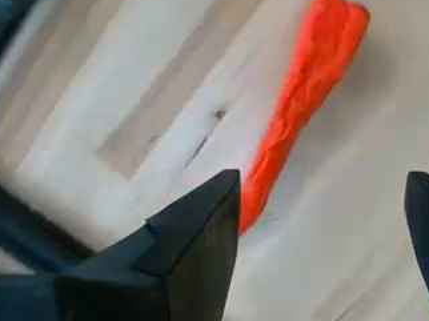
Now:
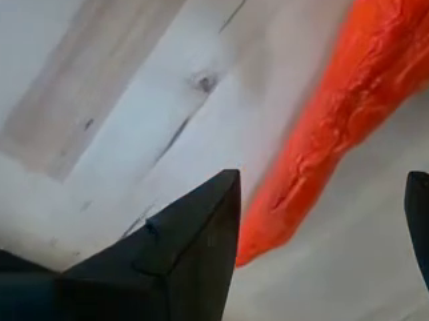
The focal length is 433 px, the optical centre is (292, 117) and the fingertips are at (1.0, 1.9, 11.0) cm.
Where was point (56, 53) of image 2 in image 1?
[146, 95]
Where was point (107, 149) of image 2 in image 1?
[158, 158]
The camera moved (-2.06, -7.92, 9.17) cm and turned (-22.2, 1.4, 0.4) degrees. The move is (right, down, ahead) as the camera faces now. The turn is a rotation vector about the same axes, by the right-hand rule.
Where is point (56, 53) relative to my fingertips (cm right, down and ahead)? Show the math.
Same point in image 1: (146, 95)
Lens distortion: small
Corrected for the turn = (146, 95) rotated by (22.2, -1.4, -0.4) degrees = (117, -86)
Disparity in y = -86 - 53 = -139 px
Pixels from centre = -86 - 117 = -203 px
Depth = (focal length × move down - pixels from centre × move ahead) / disparity = (433 × (-7.92) - (-203) × 9.17) / (-139) = (-3429.36 - (-1861.51)) / (-139) = -1567.85 / (-139) = 11.3 cm
Right of the camera = (x - centre x) × depth / focal length = (56 - 292) × 11.3 / 433 = -6.2 cm
Down from the camera = (y - centre y) × depth / focal length = (53 - 117) × 11.3 / 433 = -1.7 cm
From the fingertips = (right, down, depth) - fingertips = (-6.2, -1.7, 11.3) - (1.0, 1.9, 11.0) = (-7.2, -3.6, 0.3) cm
Would the fingertips close on that exact spot? no
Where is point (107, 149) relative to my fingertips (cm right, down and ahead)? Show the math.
Same point in image 1: (158, 158)
Lens distortion: small
Corrected for the turn = (158, 158) rotated by (22.2, -1.4, -0.4) degrees = (140, -13)
Disparity in y = -13 - 149 = -162 px
Pixels from centre = -13 - 117 = -130 px
Depth = (focal length × move down - pixels from centre × move ahead) / disparity = (433 × (-7.92) - (-130) × 9.17) / (-162) = (-3429.36 - (-1192.1)) / (-162) = -2237.26 / (-162) = 13.8 cm
Right of the camera = (x - centre x) × depth / focal length = (107 - 292) × 13.8 / 433 = -5.9 cm
Down from the camera = (y - centre y) × depth / focal length = (149 - 117) × 13.8 / 433 = 1.0 cm
From the fingertips = (right, down, depth) - fingertips = (-5.9, 1.0, 13.8) - (1.0, 1.9, 11.0) = (-6.9, -0.9, 2.8) cm
Would the fingertips close on that exact spot? no
